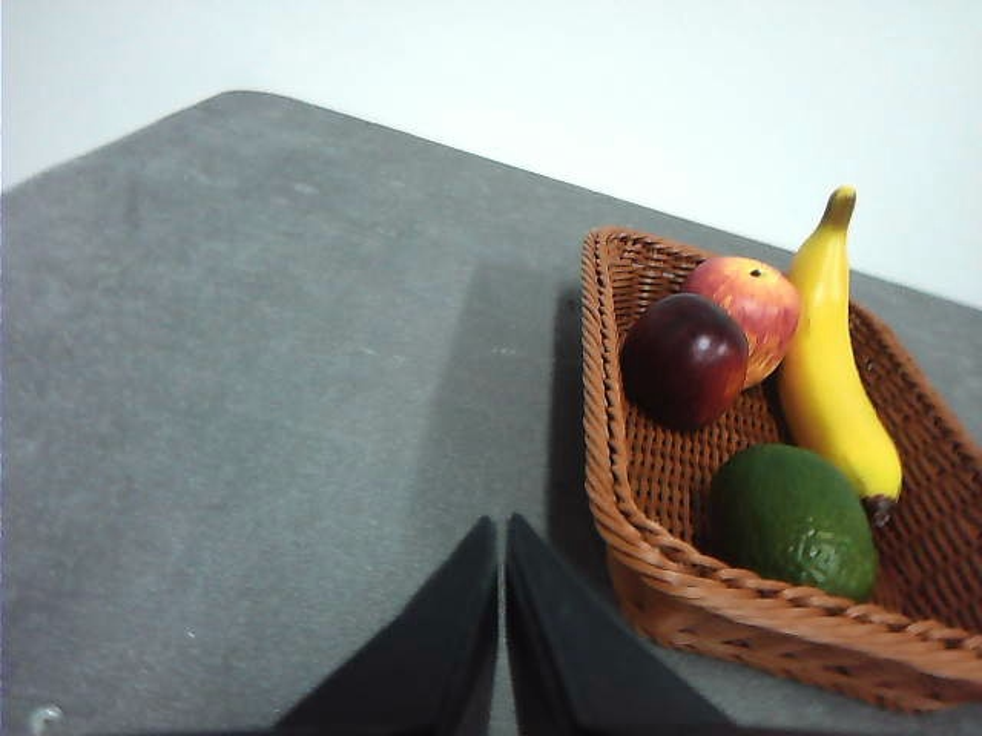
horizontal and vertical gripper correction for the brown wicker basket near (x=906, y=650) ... Right: 4.7 inches; down: 3.2 inches
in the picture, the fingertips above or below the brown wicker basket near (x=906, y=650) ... Above
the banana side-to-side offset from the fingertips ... Right: 6.5 inches
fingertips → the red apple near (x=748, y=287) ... 11.8 inches
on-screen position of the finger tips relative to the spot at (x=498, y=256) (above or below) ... Below
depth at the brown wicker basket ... 8.3 inches
